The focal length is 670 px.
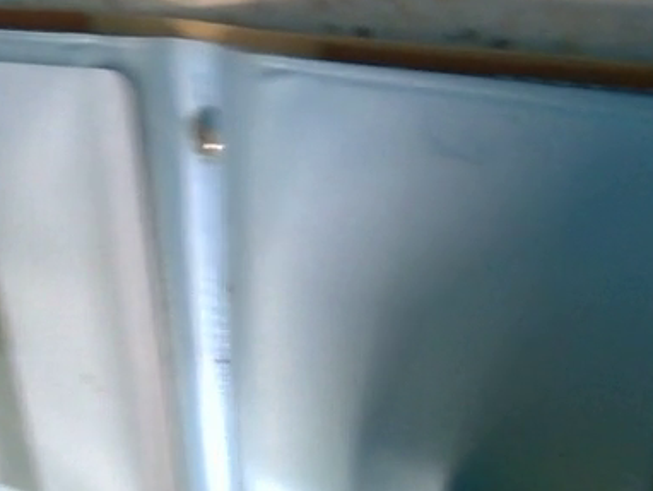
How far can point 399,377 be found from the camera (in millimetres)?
91

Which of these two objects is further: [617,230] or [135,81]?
[135,81]

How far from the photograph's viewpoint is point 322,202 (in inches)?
3.51

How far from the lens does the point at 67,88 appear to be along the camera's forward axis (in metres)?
0.10

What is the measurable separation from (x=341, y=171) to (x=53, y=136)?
47 mm

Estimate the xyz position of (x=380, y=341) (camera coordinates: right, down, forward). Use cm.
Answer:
(0.7, 1.3, 9.1)

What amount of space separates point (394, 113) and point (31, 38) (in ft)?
0.19

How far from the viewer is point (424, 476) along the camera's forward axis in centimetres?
9.5

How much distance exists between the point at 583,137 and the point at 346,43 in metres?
0.03

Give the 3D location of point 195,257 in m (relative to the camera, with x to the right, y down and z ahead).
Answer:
(-0.019, 0.002, 0.102)

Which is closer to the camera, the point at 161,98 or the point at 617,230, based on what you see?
the point at 617,230

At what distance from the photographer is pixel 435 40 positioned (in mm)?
82

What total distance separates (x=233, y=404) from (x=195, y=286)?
2.0 centimetres

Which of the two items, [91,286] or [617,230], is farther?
[91,286]

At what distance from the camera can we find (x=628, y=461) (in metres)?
0.08

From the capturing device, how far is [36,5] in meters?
0.11

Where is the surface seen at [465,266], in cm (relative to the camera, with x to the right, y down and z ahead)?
(1.8, 0.3, 8.3)

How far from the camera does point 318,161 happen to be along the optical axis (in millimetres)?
88

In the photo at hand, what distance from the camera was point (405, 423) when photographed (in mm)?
93

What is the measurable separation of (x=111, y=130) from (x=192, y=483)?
61mm

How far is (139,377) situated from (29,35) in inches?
2.18
